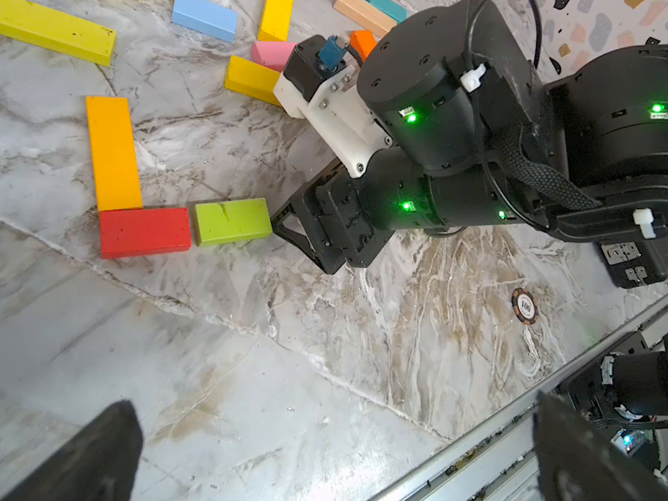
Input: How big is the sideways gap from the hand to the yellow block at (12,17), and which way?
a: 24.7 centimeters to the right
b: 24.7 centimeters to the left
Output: b
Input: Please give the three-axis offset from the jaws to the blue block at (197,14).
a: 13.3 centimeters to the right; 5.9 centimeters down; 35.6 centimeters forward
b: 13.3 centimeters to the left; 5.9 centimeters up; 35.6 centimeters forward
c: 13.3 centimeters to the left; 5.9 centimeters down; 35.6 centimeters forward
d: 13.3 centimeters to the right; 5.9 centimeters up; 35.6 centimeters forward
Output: b
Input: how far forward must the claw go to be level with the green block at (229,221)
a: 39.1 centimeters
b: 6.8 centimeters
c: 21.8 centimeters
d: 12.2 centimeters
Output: c
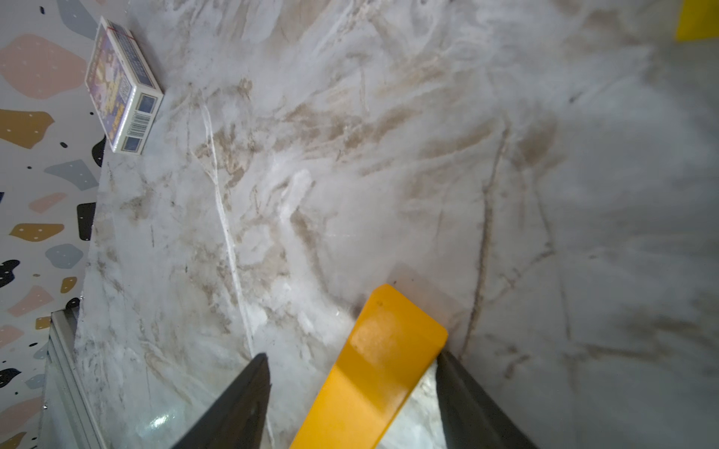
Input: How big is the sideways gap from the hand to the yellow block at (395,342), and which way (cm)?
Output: 1.4 centimeters to the right
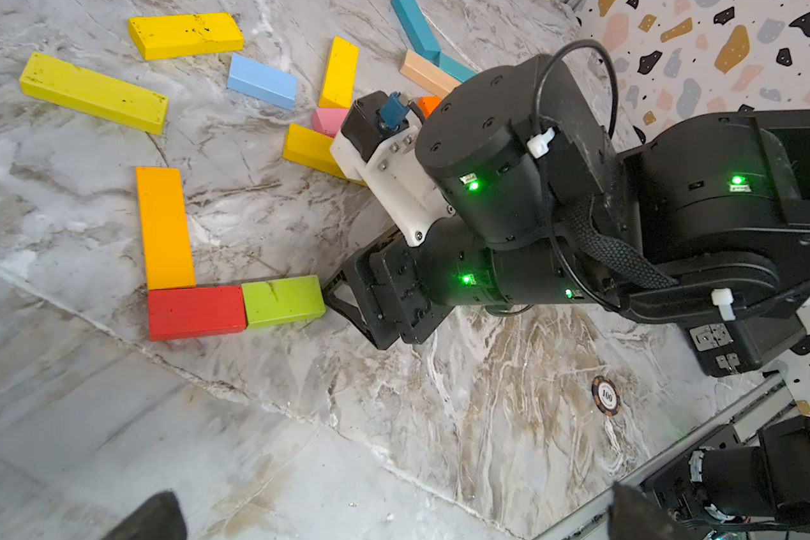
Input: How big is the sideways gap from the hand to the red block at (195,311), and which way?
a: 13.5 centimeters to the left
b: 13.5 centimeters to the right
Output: a
